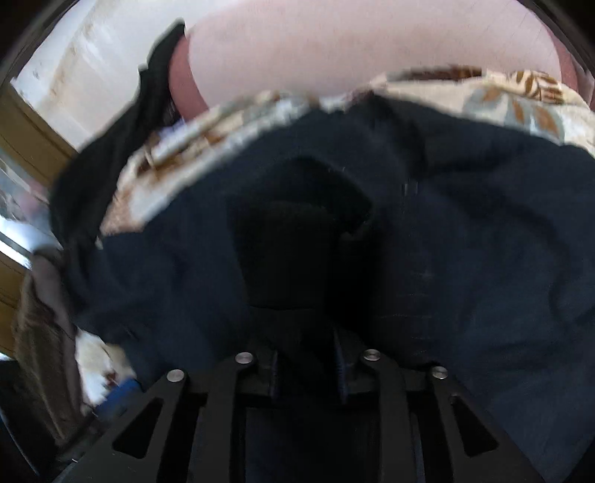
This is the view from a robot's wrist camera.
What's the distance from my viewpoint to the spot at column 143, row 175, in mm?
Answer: Estimated at 294 mm.
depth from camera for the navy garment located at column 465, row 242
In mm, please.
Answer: 100 mm.
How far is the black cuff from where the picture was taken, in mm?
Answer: 88 mm.
